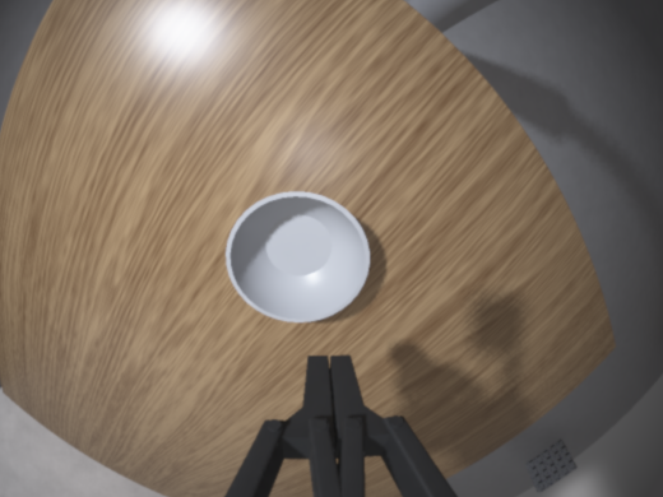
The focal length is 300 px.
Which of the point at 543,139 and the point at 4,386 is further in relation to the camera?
the point at 543,139

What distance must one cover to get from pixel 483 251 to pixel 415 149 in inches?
4.19

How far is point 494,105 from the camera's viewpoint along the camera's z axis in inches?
7.39

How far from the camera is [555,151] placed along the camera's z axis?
0.841 m

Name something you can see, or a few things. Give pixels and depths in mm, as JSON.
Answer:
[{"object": "bowl", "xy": [297, 256], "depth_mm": 222}]

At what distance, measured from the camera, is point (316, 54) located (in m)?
0.170

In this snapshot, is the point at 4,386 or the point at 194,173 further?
the point at 4,386

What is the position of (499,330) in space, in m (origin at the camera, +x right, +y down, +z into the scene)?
(0.177, 0.082, 0.272)

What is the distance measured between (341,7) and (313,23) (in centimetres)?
2.3

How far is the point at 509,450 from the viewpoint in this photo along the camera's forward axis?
5.520ft

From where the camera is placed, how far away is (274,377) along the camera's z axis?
0.276 m

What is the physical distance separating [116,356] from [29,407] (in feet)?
1.368

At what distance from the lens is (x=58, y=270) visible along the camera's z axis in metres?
0.213

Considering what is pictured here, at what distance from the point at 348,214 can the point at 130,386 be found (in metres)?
0.330

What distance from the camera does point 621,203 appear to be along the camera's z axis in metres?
0.931

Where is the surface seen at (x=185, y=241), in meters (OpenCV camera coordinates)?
(-0.114, -0.007, 0.214)

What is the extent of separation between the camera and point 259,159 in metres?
0.196

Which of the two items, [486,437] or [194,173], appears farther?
[486,437]
